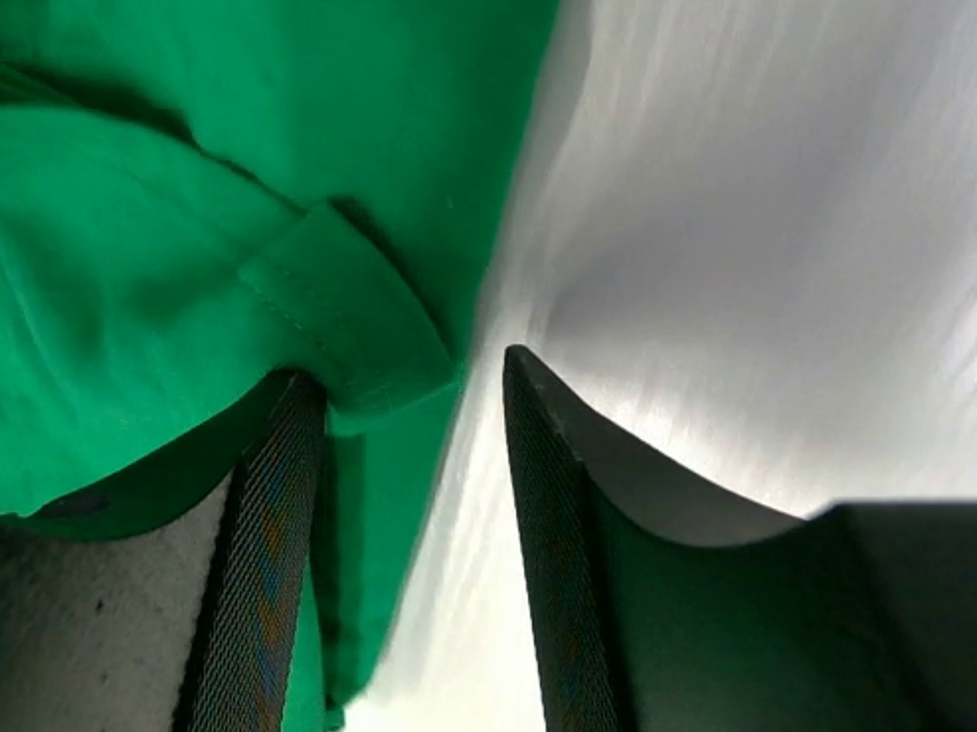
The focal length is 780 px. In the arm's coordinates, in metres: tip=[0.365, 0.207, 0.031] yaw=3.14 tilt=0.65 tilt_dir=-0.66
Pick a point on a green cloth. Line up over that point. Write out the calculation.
Green cloth: pixel (260, 10)
Spot straight below the gripper: (424, 346)
Offset right in the image: about -0.030 m
Offset up in the image: about 0.062 m
Image right, in the arm's axes = (cos(yaw), sin(yaw)) = (cos(3.14), sin(3.14)) = (-1.000, 0.002)
Image up, in the arm's axes = (-sin(yaw), cos(yaw)) = (-0.002, -1.000)
Move = offset right * image right + offset up * image up = -0.030 * (-1.000, 0.002) + 0.062 * (-0.002, -1.000) = (0.030, -0.062) m
New position = tip + move = (0.365, 0.207) + (0.030, -0.062) = (0.395, 0.145) m
Length of the move = sqrt(0.030^2 + (-0.062)^2) = 0.069 m
Already lined up (within 0.02 m)? 0.069 >= 0.02, so no
